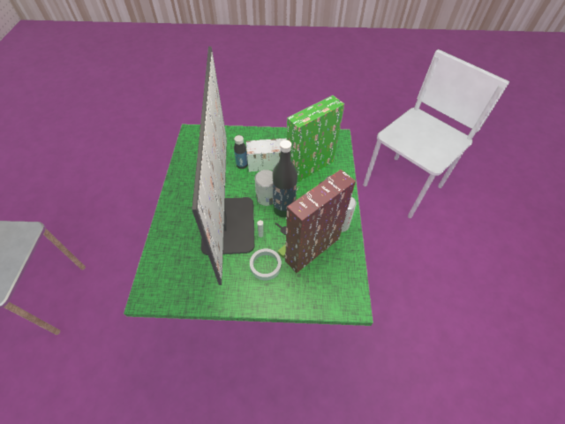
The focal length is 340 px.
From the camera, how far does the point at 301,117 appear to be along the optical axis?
104.2 centimetres

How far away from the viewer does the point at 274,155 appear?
1214 mm

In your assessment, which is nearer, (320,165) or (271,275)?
(271,275)

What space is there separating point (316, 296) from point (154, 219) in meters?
0.595

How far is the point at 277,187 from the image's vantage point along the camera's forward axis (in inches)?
40.58

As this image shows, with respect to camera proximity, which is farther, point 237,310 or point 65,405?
point 65,405

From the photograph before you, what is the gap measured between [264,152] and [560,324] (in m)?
1.927

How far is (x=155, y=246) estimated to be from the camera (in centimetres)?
108.2

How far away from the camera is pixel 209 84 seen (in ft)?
2.732

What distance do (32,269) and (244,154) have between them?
1.680 metres

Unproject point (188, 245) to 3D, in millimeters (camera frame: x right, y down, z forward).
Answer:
(-301, 106, 1085)

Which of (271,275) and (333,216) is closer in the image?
(333,216)

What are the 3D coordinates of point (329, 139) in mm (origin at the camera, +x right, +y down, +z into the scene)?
(163, -252, 1172)

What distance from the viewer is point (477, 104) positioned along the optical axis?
1911 millimetres

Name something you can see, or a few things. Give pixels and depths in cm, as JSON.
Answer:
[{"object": "monitor", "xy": [214, 186], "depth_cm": 83.1}, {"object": "bottle", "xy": [240, 153], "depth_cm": 120.7}, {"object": "box", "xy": [263, 154], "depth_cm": 120.1}]

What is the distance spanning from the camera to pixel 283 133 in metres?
1.390

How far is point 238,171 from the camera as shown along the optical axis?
4.158ft

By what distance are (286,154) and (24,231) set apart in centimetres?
147.4
